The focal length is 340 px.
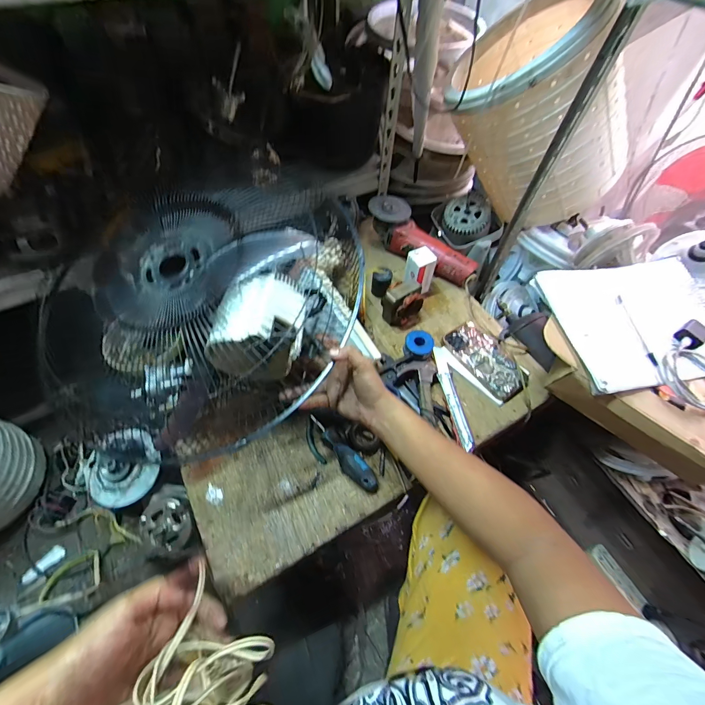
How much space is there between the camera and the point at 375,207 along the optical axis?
0.766 meters

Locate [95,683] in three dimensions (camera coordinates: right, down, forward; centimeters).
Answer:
(-17.7, 22.8, 23.3)

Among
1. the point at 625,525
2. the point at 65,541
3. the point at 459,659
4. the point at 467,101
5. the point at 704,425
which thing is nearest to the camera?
the point at 459,659

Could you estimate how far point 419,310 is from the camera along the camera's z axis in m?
0.696

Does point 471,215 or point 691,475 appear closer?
point 691,475

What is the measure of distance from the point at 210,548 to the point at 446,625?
33.2 cm

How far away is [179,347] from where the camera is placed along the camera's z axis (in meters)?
0.508

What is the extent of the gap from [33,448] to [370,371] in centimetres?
85.8

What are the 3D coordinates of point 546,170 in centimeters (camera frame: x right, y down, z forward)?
(31.6, -29.6, 55.3)

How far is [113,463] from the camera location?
704 millimetres

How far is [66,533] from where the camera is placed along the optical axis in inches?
29.86

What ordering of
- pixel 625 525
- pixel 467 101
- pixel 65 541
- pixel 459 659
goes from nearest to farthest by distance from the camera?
pixel 459 659
pixel 467 101
pixel 625 525
pixel 65 541

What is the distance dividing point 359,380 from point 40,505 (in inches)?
31.73

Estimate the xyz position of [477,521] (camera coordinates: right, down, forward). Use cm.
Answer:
(13.7, 18.6, 37.2)

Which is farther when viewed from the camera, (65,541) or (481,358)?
(65,541)

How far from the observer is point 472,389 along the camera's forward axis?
2.030ft

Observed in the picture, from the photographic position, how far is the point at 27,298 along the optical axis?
0.661 meters

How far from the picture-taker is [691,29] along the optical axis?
1.908 feet

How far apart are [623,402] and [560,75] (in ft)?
1.694

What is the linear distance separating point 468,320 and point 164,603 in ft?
2.115

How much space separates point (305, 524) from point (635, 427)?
519 mm

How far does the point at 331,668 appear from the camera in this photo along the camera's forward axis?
0.591 metres

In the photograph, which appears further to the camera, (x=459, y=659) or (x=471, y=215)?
(x=471, y=215)
